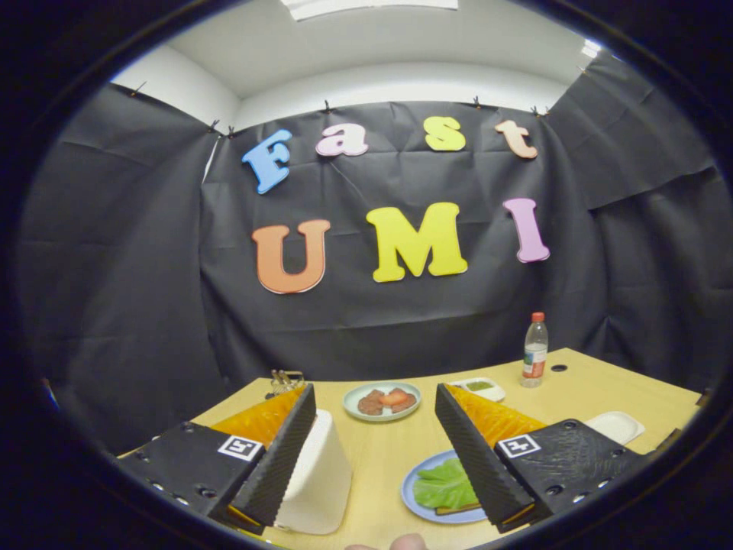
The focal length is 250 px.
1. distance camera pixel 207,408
~24.6 in.
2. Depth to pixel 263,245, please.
~34.6 in.
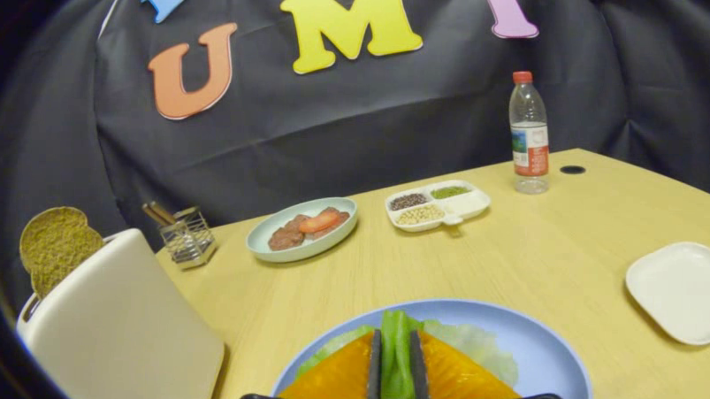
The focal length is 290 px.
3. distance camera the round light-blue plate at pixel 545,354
~4.9 in.
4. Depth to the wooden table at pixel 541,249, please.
~10.5 in.
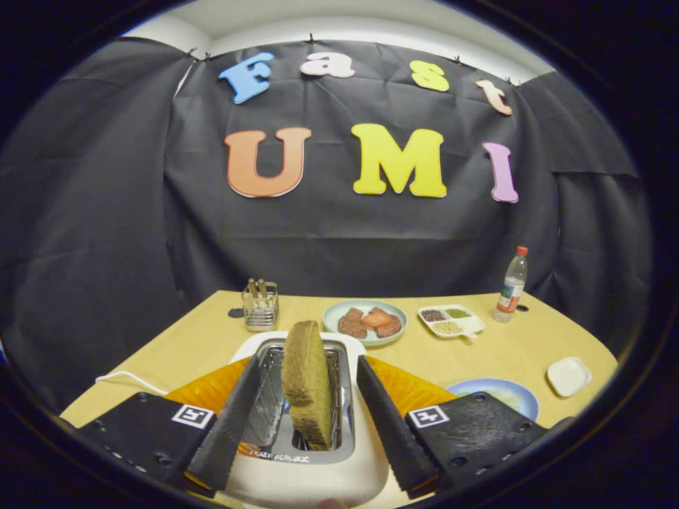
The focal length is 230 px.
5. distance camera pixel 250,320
~18.1 in.
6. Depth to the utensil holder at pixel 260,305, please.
~18.4 in.
